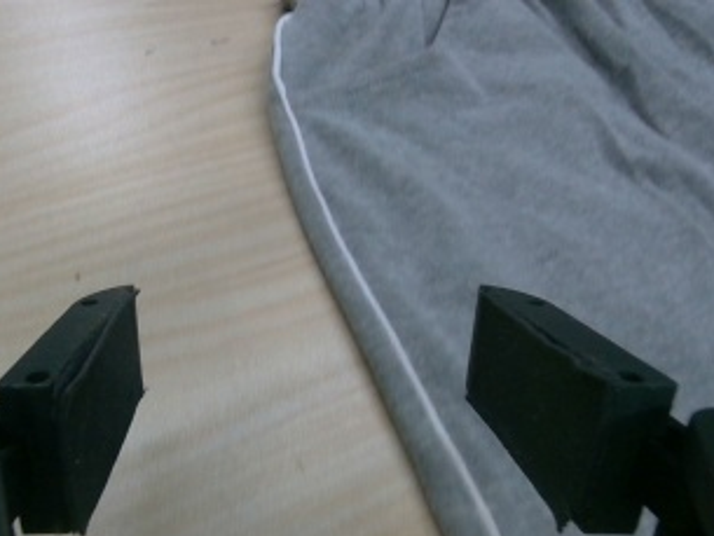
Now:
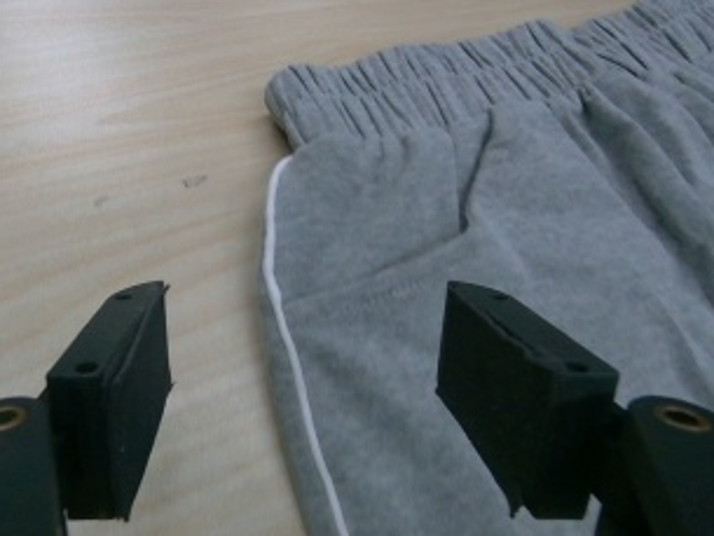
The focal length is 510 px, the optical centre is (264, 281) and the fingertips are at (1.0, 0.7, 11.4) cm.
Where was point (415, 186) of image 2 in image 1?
[389, 25]
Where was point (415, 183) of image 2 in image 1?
[389, 23]
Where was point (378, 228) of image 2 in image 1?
[360, 51]
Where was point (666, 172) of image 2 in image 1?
[597, 16]
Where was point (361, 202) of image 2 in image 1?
[347, 39]
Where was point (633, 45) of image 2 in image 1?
out of view
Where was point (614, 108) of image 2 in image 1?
out of view
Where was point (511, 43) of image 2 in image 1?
out of view
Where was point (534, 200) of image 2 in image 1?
[489, 43]
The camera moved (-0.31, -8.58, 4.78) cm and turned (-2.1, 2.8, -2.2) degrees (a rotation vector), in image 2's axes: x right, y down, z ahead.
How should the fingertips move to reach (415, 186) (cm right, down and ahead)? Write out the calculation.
In image 1: (389, 25)
Lens distortion: small
With the camera's turn undone = (389, 25) rotated by (2.1, -2.8, 2.2) degrees = (375, 9)
Shift in y = 9 - 186 = -177 px
Pixels from centre = 9 - 281 = -272 px
Depth = (focal length * move down - pixels from centre * move ahead) / shift = (510 * (-8.58) - (-272) * 4.78) / (-177) = (-4375.8 - (-1300.16)) / (-177) = -3075.64 / (-177) = 17.4 cm
Right of the camera = (x - centre x) * depth / focal length = (415 - 264) * 17.4 / 510 = 5.2 cm
Down from the camera = (y - centre y) * depth / focal length = (186 - 281) * 17.4 / 510 = -3.2 cm
Offset = (right, down, depth) - fingertips = (5.2, -3.2, 17.4) - (1.0, 0.7, 11.4) = (4.2, -3.9, 6.0) cm
Would the fingertips close on that exact spot? no
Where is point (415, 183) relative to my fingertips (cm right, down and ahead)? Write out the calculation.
In image 1: (389, 23)
Lens distortion: small
With the camera's turn undone = (389, 23) rotated by (2.1, -2.8, 2.2) degrees = (375, 7)
Shift in y = 7 - 183 = -176 px
Pixels from centre = 7 - 281 = -274 px
Depth = (focal length * move down - pixels from centre * move ahead) / shift = (510 * (-8.58) - (-274) * 4.78) / (-176) = (-4375.8 - (-1309.72)) / (-176) = -3066.08 / (-176) = 17.4 cm
Right of the camera = (x - centre x) * depth / focal length = (415 - 264) * 17.4 / 510 = 5.2 cm
Down from the camera = (y - centre y) * depth / focal length = (183 - 281) * 17.4 / 510 = -3.3 cm
Offset = (right, down, depth) - fingertips = (5.2, -3.3, 17.4) - (1.0, 0.7, 11.4) = (4.2, -4.0, 6.0) cm
Would the fingertips close on that exact spot? no
